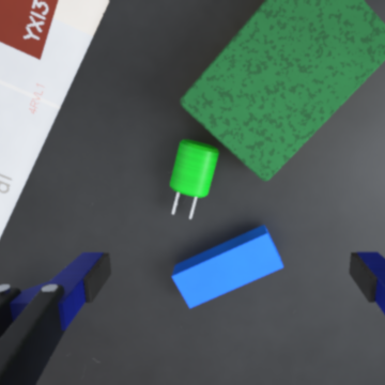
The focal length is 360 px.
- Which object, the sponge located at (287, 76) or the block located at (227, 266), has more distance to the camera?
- the block
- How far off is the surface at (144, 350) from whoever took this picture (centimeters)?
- around 30.3cm
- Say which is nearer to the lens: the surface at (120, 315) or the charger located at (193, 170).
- the charger located at (193, 170)
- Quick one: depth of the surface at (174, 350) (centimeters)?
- around 30.1cm
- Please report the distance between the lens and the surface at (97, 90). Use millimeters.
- around 253mm
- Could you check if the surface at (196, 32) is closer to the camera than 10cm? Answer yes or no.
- no
